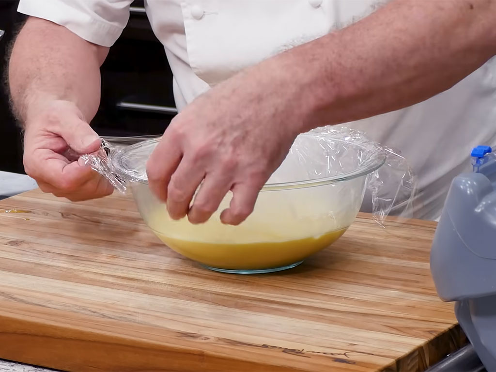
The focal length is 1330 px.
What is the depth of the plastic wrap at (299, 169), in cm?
151.3
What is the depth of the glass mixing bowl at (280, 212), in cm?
140.4
